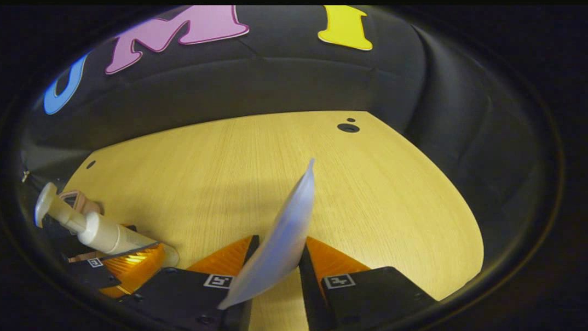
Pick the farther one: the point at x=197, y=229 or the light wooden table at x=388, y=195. the light wooden table at x=388, y=195
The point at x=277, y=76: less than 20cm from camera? nope
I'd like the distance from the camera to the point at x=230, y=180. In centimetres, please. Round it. 23cm
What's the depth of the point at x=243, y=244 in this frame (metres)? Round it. 0.12m
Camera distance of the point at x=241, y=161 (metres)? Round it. 0.27m
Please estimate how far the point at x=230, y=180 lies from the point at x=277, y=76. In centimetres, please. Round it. 33cm
